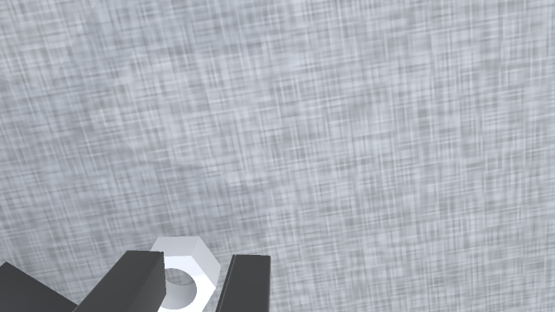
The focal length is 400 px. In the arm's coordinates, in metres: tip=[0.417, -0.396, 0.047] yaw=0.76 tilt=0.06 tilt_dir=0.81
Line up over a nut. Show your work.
Nut: pixel (197, 266)
Going straight down, the gripper lands at: (218, 215)
Error right in the image ≈ -0.005 m
Error up in the image ≈ -0.012 m
Image right, in the arm's axes = (cos(yaw), sin(yaw)) = (cos(0.76), sin(0.76)) = (0.725, 0.689)
Image up, in the arm's axes = (-sin(yaw), cos(yaw)) = (-0.689, 0.725)
Move = error right · image right + error up · image up = -0.005 · (0.725, 0.689) + (-0.012) · (-0.689, 0.725) = (0.005, -0.012) m
Target = tip + move = (0.417, -0.396) + (0.005, -0.012) = (0.422, -0.408) m
Distance to move = √(0.005² + (-0.012)²) = 0.013 m
Lined up already (within 0.02 m)? 0.013 < 0.02, so yes
